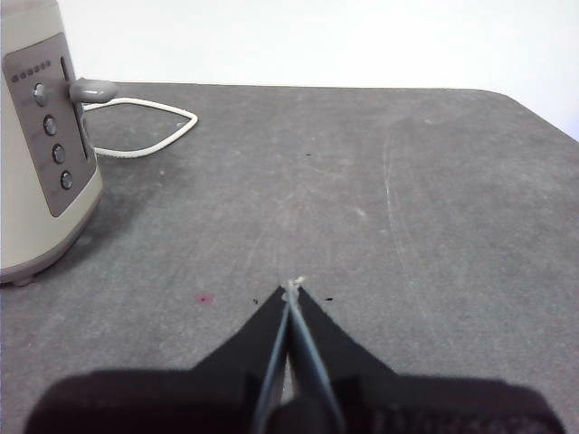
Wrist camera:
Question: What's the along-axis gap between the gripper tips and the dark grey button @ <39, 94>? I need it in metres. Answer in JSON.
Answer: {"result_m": 0.158}

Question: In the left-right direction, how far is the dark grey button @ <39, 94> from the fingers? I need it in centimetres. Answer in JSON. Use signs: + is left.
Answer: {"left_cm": 16.4}

